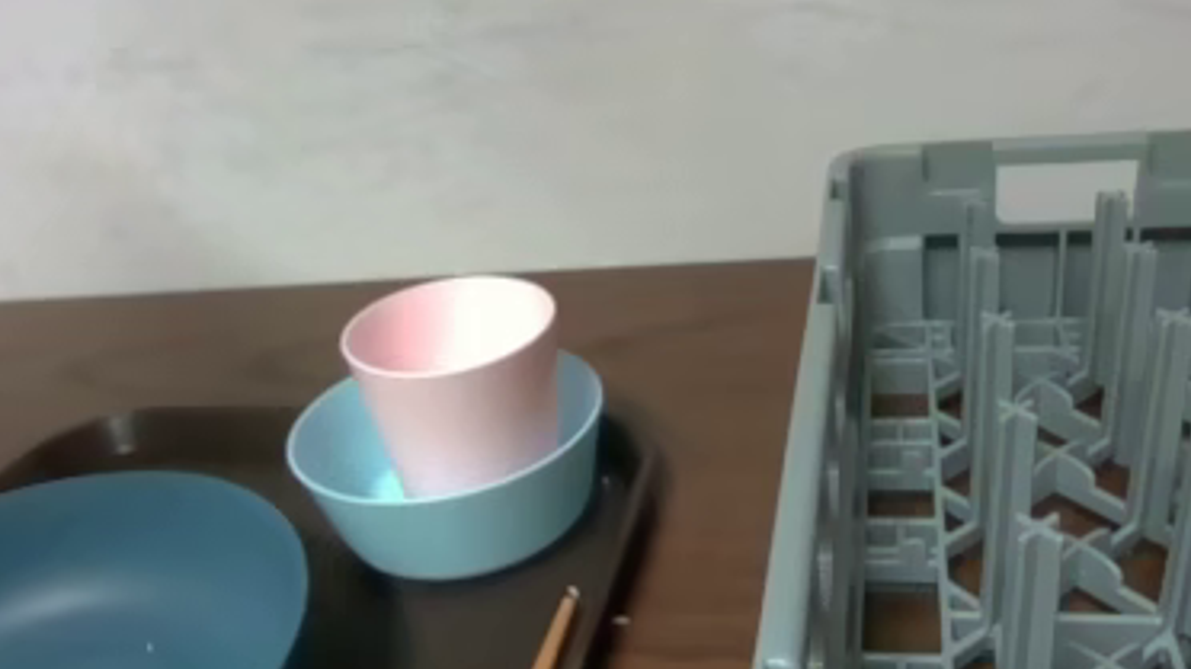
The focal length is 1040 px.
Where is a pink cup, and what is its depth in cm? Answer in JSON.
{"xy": [449, 340], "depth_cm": 39.1}
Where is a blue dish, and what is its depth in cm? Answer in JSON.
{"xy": [88, 600], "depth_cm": 37.8}
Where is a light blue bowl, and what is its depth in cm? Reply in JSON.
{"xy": [465, 532], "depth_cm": 36.3}
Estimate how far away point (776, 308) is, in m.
0.561
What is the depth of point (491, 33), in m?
0.572
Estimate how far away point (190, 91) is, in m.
0.608
